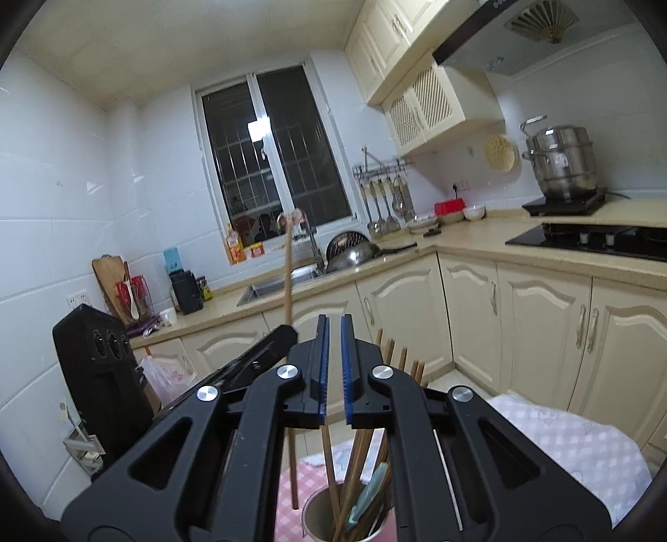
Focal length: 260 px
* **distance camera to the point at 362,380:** 3.1in.
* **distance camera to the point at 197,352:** 39.9in.
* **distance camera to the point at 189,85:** 53.7in.
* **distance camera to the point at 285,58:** 60.2in.
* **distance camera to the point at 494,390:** 37.2in.
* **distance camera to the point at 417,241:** 52.6in.
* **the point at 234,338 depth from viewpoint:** 41.2in.
